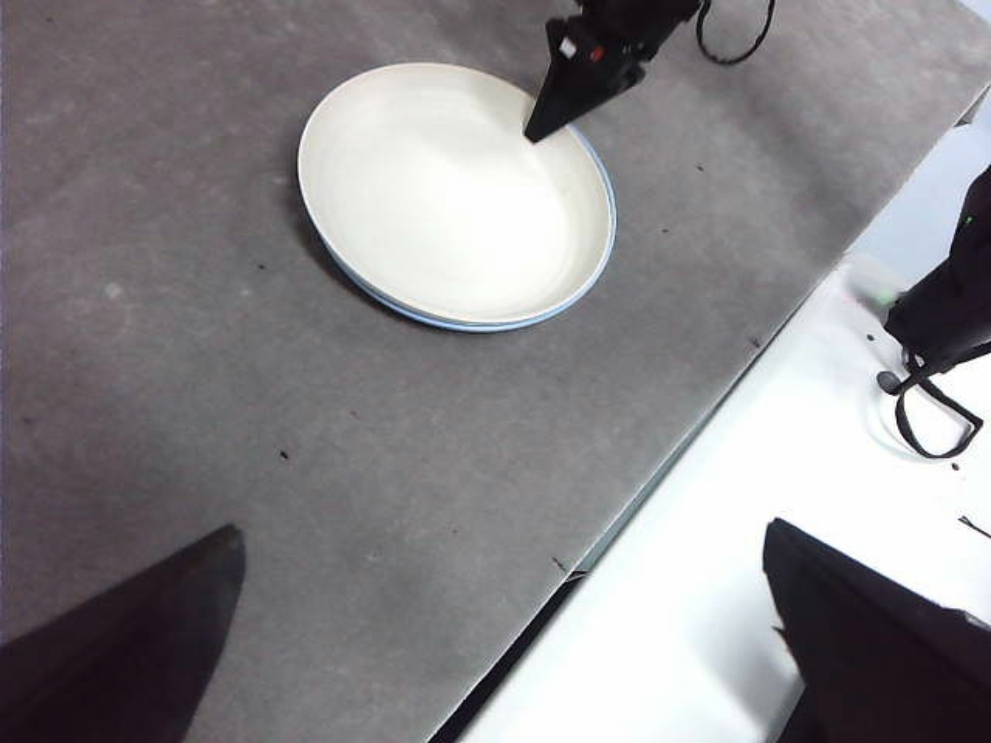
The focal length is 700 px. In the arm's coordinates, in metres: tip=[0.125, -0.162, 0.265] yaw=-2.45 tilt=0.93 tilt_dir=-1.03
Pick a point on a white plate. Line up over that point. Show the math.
White plate: pixel (473, 228)
Where the gripper would land: (402, 713)
Error right in the picture ≈ 0.023 m
Error up in the picture ≈ 0.290 m
Picture right, in the arm's axes = (cos(yaw), sin(yaw)) = (cos(-2.45), sin(-2.45)) = (-0.770, -0.638)
Picture up, in the arm's axes = (-sin(yaw), cos(yaw)) = (0.638, -0.770)
Move = error right × picture right + error up × picture up = 0.023 × (-0.770, -0.638) + 0.290 × (0.638, -0.770) = (0.167, -0.238) m
Goal = tip + move = (0.125, -0.162) + (0.167, -0.238) = (0.292, -0.400) m
Length of the move = √(0.167² + (-0.238)²) = 0.291 m
Lined up already (within 0.02 m)? 0.291 ≥ 0.02, so no
